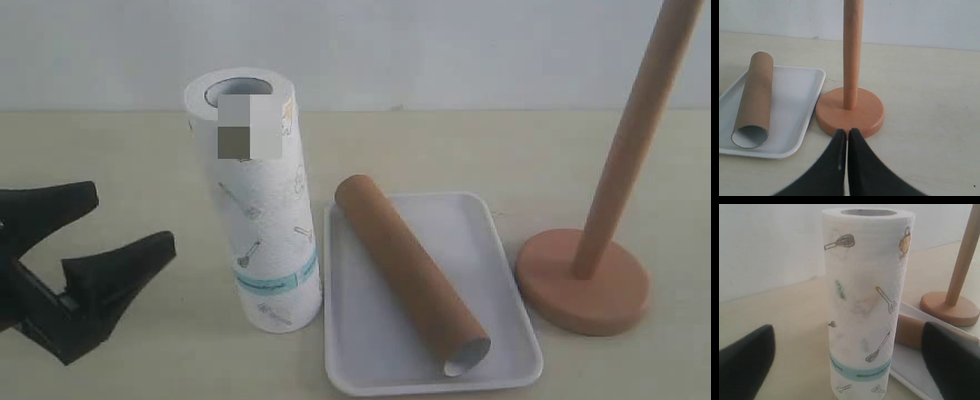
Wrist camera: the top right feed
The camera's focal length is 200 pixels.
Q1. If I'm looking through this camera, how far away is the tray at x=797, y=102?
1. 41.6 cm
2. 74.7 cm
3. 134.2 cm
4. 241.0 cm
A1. 1.

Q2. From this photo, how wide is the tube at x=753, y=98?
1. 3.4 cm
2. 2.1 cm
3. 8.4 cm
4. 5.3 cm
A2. 4.

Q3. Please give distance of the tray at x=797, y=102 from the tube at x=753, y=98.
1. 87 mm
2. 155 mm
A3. 1.

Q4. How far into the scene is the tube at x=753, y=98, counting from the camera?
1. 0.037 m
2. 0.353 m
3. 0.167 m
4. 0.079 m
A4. 2.

